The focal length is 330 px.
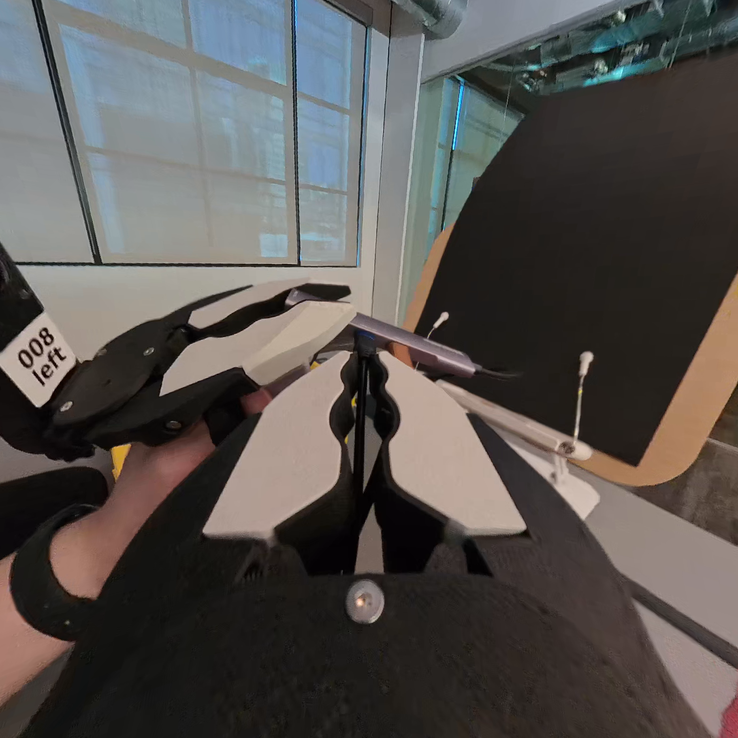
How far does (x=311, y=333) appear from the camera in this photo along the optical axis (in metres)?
0.145

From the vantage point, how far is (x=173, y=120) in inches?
91.04

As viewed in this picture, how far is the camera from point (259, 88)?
2.577 meters

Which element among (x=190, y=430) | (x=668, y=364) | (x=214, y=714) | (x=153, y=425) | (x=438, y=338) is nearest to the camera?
(x=214, y=714)

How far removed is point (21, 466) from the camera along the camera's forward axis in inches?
16.89

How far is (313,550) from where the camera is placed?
7.2 cm

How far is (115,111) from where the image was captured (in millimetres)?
2116

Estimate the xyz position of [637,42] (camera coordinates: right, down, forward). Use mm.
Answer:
(2392, -2901, 2950)

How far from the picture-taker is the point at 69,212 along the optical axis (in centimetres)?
210.3

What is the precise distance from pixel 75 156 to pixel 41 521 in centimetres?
271.4

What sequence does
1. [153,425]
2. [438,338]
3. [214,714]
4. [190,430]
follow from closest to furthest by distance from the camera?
[214,714] → [153,425] → [190,430] → [438,338]

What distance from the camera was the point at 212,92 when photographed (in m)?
2.399

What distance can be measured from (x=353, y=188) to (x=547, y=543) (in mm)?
3800

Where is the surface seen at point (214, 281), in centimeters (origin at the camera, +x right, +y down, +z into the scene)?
(-129.0, -72.2, 272.7)

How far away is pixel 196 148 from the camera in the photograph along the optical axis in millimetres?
2441

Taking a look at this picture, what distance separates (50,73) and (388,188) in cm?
250.3

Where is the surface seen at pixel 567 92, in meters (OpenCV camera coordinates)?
(0.266, -0.370, 0.444)

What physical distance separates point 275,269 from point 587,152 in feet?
9.688

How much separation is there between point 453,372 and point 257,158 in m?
3.237

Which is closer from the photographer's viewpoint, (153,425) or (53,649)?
(153,425)

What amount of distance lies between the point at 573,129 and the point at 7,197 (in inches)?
114.03

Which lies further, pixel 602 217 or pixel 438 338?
pixel 438 338

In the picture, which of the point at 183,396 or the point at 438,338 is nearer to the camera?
the point at 183,396
